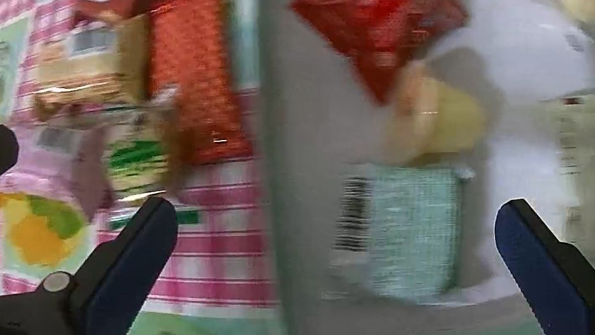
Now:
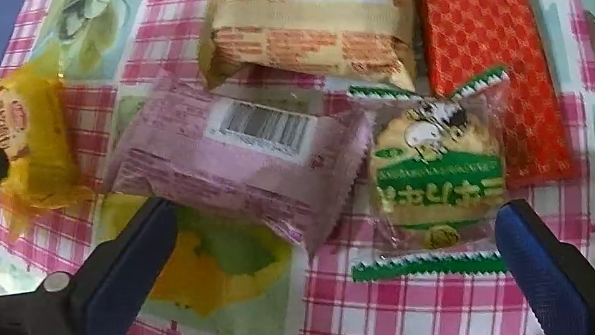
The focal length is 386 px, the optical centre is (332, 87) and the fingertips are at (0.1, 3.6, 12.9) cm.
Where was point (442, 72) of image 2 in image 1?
[153, 90]
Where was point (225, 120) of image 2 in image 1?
[37, 139]
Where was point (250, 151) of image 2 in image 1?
[47, 155]
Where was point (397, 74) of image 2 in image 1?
[124, 96]
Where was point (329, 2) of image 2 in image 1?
[84, 58]
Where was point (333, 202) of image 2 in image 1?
[98, 182]
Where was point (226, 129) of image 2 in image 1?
[37, 144]
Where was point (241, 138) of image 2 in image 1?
[43, 148]
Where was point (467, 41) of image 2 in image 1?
[172, 65]
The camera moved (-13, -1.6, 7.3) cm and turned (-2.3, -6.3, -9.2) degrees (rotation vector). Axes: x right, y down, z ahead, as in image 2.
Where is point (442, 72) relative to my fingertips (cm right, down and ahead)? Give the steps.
Same point in image 1: (153, 90)
Lens distortion: too large to triangulate
Depth by eye ~ 15.9 cm
Right of the camera ~ 4.7 cm
Down from the camera ~ -0.6 cm
Offset = (right, down, depth) - fingertips = (4.7, -0.6, 15.9) - (0.1, 3.6, 12.9) = (4.6, -4.2, 3.0) cm
If I closed now, would that point be between the fingertips? no
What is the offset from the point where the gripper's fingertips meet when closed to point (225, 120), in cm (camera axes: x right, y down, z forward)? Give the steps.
Same point in image 1: (37, 139)
Lens distortion: too large to triangulate
Depth by eye ~ 14.1 cm
Right of the camera ~ -4.1 cm
Down from the camera ~ 1.3 cm
Offset = (right, down, depth) - fingertips = (-4.1, 1.3, 14.1) - (0.1, 3.6, 12.9) = (-4.2, -2.3, 1.2) cm
If I closed now, would that point be between the fingertips? no
